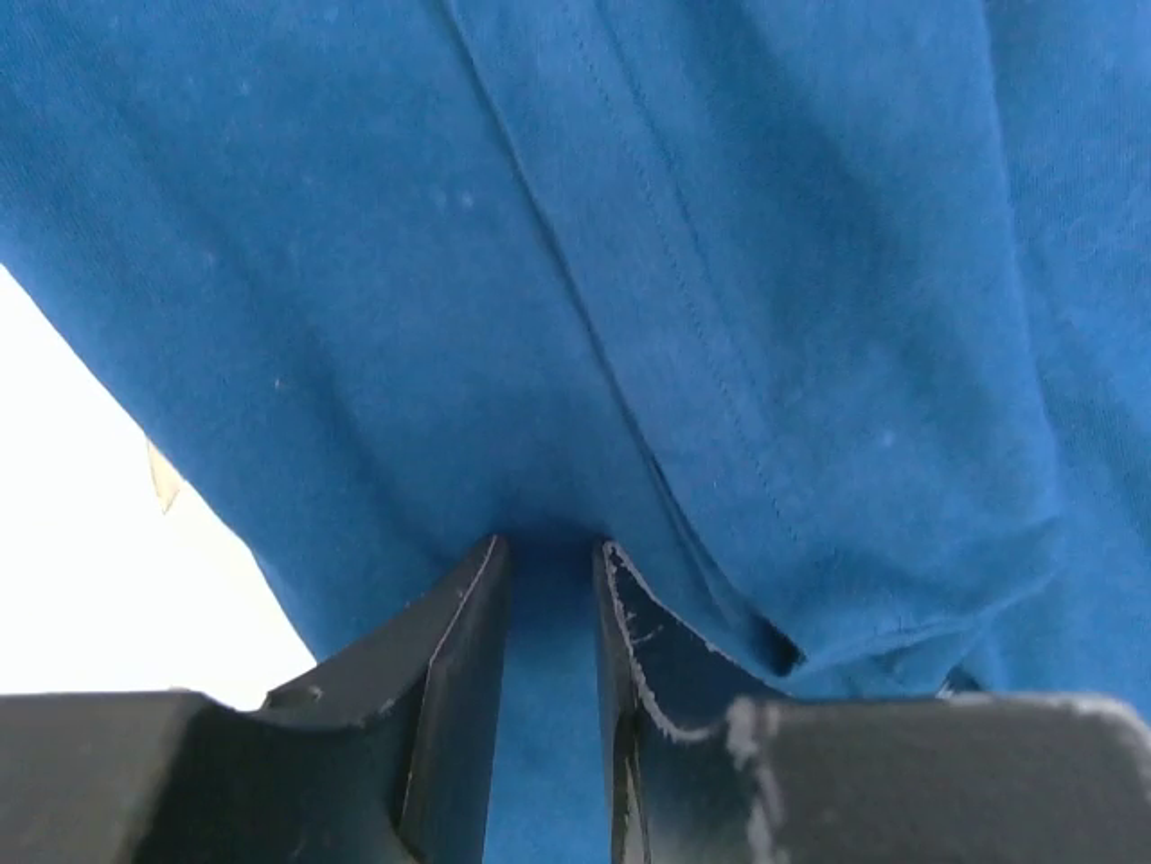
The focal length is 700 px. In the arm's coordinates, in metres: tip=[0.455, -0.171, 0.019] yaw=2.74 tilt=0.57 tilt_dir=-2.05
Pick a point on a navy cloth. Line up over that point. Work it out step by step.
Navy cloth: at (761, 292)
Spot straight below the gripper: (548, 553)
Gap right in the image: about 0.041 m
Gap up in the image: about 0.055 m
Image right, in the arm's axes = (cos(yaw), sin(yaw)) = (cos(2.74), sin(2.74)) = (-0.920, 0.391)
Image up, in the arm's axes = (-sin(yaw), cos(yaw)) = (-0.391, -0.920)
Move = gap right * image right + gap up * image up = 0.041 * (-0.920, 0.391) + 0.055 * (-0.391, -0.920) = (-0.059, -0.035) m
Target = tip + move = (0.455, -0.171) + (-0.059, -0.035) = (0.396, -0.206) m
Distance to move = sqrt((-0.059)^2 + (-0.035)^2) = 0.069 m
Lined up before moving (within 0.02 m)? 0.069 >= 0.02, so no
